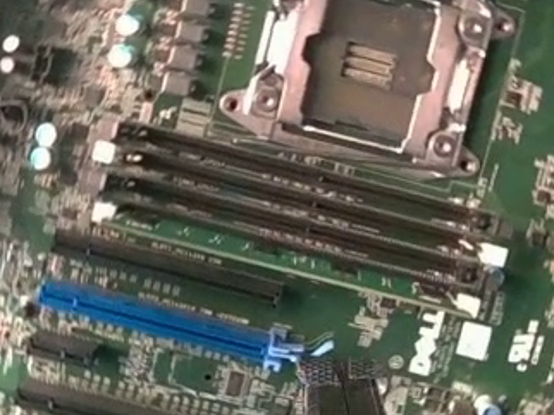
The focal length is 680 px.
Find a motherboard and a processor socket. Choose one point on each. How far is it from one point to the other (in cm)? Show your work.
Motherboard: at (322, 71), depth ≈ 26.5 cm
Processor socket: at (372, 52), depth ≈ 26.6 cm
Offset across the image ≈ 2.1 cm
Depth offset = 26.6 - 26.5 = 0.1 cm
Distance = √(offset across the image² + depth offset²) = √(2.1² + 0.1²) = 2.1 cm
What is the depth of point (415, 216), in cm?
26.7
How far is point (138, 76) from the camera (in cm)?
26.8
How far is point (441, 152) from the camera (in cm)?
26.2
